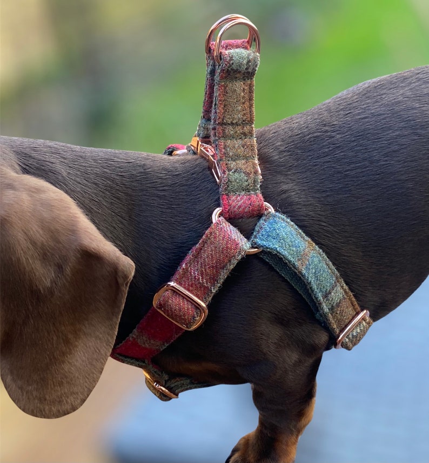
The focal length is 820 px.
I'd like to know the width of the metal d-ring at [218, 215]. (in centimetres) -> 3.1 centimetres
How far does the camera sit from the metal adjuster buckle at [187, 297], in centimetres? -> 40.3 centimetres
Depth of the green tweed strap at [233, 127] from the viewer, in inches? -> 16.3 inches
